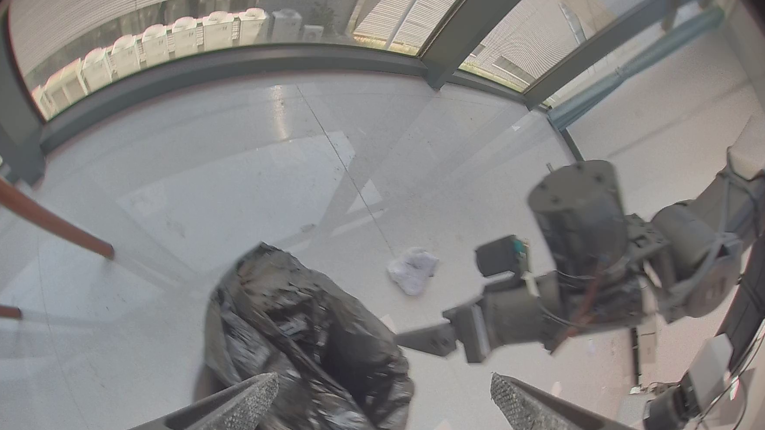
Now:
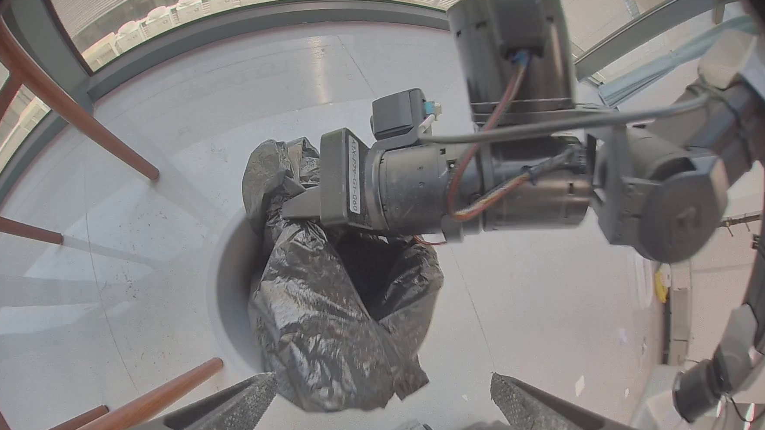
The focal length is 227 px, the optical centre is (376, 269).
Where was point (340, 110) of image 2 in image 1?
[301, 169]
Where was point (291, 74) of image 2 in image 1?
[249, 133]
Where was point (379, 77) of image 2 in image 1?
[340, 132]
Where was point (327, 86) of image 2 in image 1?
[287, 146]
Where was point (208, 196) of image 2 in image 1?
[169, 277]
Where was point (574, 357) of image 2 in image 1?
[547, 381]
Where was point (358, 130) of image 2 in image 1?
[321, 194]
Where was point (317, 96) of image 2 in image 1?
[277, 158]
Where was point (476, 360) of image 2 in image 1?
[455, 408]
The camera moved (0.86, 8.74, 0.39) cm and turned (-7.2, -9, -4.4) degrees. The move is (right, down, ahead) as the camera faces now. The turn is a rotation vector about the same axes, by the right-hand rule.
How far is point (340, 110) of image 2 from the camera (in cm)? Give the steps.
Match in image 1: (301, 169)
Lens distortion: too large to triangulate
Estimated depth ≈ 47.2 cm
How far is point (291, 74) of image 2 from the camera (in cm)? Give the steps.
Match in image 1: (249, 133)
Lens distortion: too large to triangulate
Estimated depth ≈ 43.7 cm
